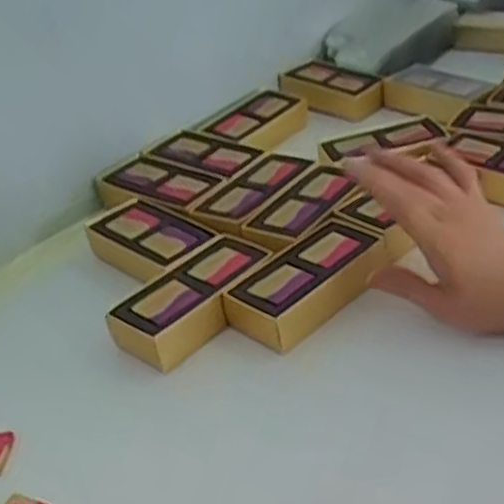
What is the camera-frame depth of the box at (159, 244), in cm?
60.3
